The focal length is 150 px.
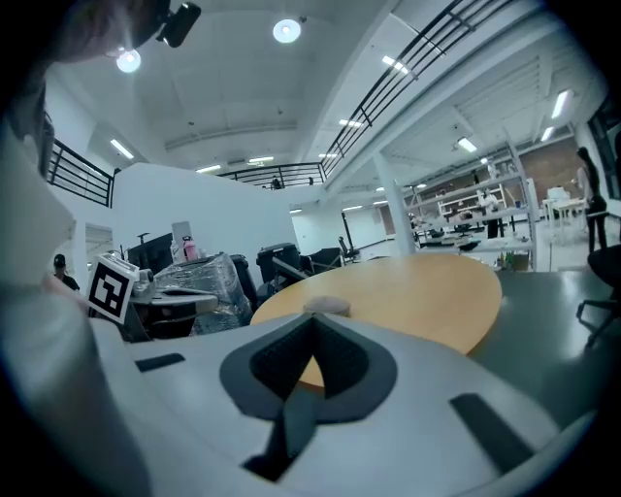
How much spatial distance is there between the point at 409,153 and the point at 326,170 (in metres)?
2.755

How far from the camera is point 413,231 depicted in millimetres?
2288

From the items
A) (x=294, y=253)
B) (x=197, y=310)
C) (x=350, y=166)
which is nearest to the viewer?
(x=197, y=310)

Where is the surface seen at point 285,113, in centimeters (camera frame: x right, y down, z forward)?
(-102.3, -490.3, 437.1)

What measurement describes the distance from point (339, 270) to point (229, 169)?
7.761 m

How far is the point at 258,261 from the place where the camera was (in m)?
1.774

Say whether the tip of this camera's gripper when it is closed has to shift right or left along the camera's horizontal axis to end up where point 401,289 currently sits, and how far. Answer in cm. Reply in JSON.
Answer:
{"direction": "right", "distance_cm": 31.3}

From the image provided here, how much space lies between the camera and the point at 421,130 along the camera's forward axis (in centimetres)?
195.2

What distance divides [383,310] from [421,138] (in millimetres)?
3725

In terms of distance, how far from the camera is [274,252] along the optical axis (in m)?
1.739

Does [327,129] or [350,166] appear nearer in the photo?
[350,166]

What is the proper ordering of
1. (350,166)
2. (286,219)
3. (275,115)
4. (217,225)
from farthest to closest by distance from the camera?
(275,115), (350,166), (286,219), (217,225)

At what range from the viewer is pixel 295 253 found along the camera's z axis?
73.87 inches

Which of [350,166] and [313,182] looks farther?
[313,182]

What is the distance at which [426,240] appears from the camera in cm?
239.1

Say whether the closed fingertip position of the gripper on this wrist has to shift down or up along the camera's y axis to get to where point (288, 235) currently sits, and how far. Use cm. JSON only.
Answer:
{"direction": "up", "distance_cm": 21.3}

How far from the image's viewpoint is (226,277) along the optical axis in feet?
3.373

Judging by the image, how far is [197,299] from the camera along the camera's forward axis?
17.3cm

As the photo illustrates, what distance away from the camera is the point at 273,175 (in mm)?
4528

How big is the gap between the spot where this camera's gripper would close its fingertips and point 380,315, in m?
0.331

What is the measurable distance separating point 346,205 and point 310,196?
2.104m

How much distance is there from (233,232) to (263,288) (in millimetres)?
1532

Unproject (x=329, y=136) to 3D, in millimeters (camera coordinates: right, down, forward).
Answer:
(762, -5021, 5935)

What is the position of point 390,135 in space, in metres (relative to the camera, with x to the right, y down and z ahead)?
(1.304, -1.828, 1.968)

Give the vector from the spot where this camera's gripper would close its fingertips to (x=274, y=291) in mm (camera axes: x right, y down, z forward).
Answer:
(-308, 334, 1026)

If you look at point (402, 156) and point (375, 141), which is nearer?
point (375, 141)

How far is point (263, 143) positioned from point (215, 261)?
21.926ft
